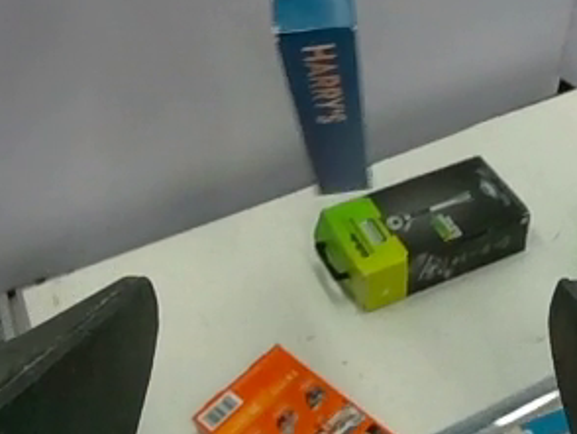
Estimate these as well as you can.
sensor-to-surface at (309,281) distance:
771 mm
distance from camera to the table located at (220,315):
751 mm
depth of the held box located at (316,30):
307 mm
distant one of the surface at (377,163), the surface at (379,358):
the surface at (377,163)
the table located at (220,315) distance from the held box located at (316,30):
481 mm
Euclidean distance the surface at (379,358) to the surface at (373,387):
31 mm
